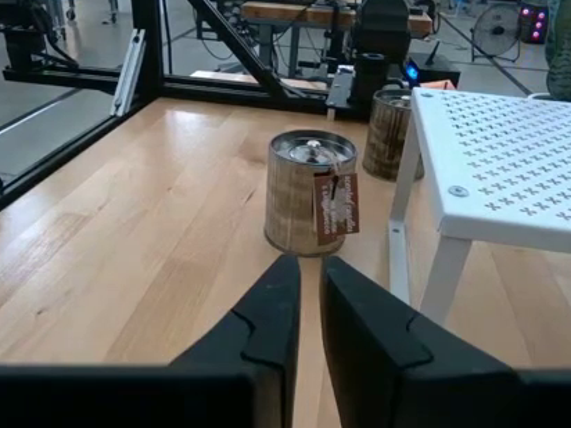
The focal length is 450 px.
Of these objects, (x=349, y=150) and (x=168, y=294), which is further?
(x=349, y=150)

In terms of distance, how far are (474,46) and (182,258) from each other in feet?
12.800

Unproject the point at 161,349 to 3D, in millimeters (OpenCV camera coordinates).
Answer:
(-83, 91, 301)

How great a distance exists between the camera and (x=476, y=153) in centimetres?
27.4

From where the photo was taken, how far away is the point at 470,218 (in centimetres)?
21.0

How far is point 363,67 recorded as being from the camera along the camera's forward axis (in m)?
0.691

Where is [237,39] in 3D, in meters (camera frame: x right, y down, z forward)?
(-0.075, -0.273, 0.692)

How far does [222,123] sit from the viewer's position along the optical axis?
660 millimetres

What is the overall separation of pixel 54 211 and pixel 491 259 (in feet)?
1.367

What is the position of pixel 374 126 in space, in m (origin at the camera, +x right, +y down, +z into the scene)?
(0.105, -0.103, 0.532)

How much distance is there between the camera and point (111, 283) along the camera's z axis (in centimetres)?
35.4

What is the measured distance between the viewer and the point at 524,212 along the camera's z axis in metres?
0.215

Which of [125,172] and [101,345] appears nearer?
[101,345]

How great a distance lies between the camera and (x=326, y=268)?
9.9 cm

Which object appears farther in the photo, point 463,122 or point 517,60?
point 517,60

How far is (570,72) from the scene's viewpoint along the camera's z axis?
54.2cm

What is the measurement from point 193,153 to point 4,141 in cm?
227.6

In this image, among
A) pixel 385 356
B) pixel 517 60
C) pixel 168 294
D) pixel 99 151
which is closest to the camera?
pixel 385 356

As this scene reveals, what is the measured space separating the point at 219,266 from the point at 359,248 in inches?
5.11

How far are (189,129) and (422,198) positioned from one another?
33.4cm

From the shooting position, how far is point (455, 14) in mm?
4056

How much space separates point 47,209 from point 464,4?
14.821 ft

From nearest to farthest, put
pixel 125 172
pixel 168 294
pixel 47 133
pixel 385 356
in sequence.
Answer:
pixel 385 356, pixel 168 294, pixel 125 172, pixel 47 133
